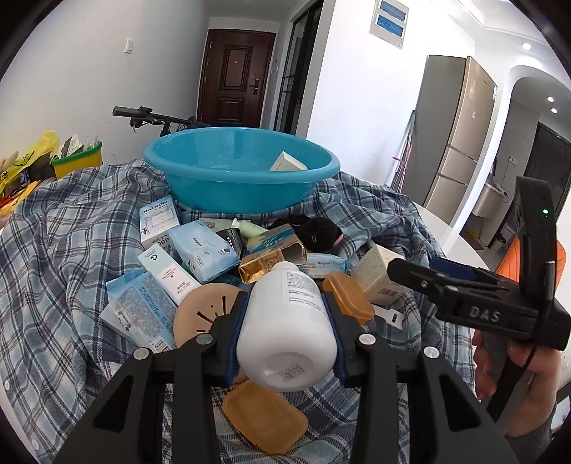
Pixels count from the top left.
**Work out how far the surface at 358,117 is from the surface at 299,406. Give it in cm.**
182.2

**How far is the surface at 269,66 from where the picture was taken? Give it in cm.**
302.0

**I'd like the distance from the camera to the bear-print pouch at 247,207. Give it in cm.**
Not in frame.

